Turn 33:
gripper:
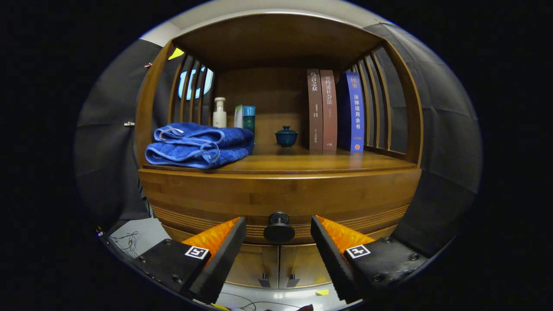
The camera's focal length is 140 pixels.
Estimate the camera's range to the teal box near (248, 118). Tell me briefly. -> Roughly 38.5 centimetres.
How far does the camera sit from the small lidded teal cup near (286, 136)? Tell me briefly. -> It's about 39.4 centimetres away.
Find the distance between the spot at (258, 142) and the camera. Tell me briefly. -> The spot at (258, 142) sits about 51.9 centimetres away.
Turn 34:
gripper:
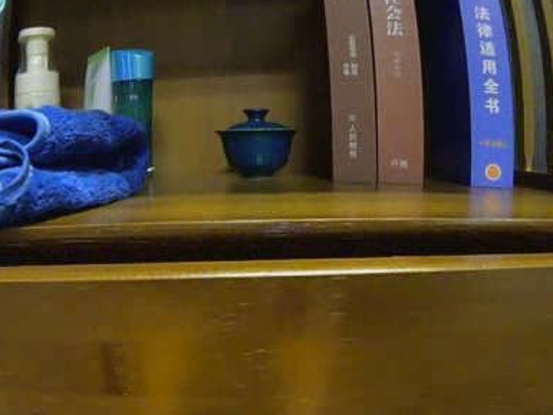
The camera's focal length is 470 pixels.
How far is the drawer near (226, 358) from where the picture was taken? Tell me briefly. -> The camera is 13.2 centimetres from the drawer near (226, 358).
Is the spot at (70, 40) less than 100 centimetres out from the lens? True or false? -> true
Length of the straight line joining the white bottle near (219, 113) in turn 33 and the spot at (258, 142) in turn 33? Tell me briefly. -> Estimated: 19.3 centimetres.
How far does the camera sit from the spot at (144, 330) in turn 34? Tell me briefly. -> It's roughly 12.9 centimetres from the lens.
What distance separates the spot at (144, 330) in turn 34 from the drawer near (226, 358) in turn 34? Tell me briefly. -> About 2.6 centimetres, straight-line.
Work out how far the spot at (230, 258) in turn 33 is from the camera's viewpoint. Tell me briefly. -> The depth is 7.9 centimetres.
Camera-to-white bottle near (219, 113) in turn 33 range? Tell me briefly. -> Depth: 38.0 centimetres.
